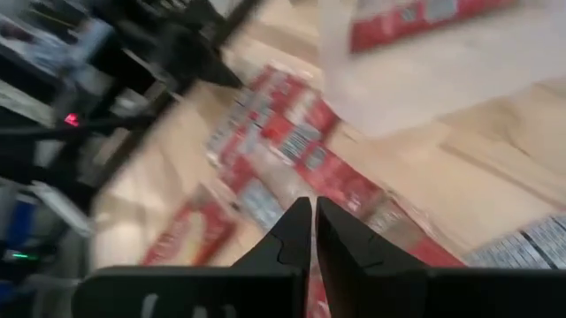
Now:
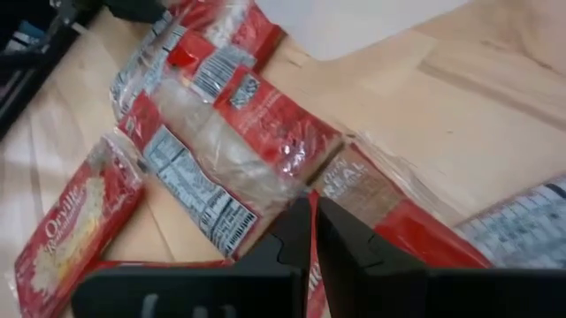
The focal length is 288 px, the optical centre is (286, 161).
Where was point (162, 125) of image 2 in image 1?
[254, 178]
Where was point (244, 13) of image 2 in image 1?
[313, 102]
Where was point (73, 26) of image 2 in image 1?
[173, 95]
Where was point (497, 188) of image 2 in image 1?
[490, 233]
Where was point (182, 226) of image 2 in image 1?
hidden
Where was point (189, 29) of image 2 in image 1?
[275, 112]
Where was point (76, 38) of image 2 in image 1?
[174, 103]
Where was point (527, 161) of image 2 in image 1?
[511, 215]
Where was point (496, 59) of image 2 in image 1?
[491, 145]
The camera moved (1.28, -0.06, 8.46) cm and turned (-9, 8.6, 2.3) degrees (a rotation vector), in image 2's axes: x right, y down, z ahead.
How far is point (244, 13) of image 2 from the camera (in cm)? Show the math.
In image 1: (313, 102)
Lens distortion: small
With the camera's turn undone = (313, 102) rotated by (9, -8.6, -2.3) degrees = (266, 53)
Parallax in y = 53 - 13 = 40 px
Pixels from centre = 53 - 161 = -108 px
Depth = (focal length * move down - pixels from centre * move ahead) / parallax = (288 * (-0.06) - (-108) * 8.46) / 40 = (-17.28 - (-913.68)) / 40 = 896.4 / 40 = 22.4 cm
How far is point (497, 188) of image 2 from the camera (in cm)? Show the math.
In image 1: (490, 233)
Lens distortion: small
With the camera's turn undone = (490, 233) rotated by (9, -8.6, -2.3) degrees = (429, 176)
Parallax in x = 429 - 497 = -68 px
Pixels from centre = 429 - 286 = 143 px
Depth = (focal length * move right - pixels from centre * move ahead) / parallax = (288 * 1.28 - 143 * 8.46) / (-68) = (368.64 - 1209.78) / (-68) = -841.14 / (-68) = 12.4 cm
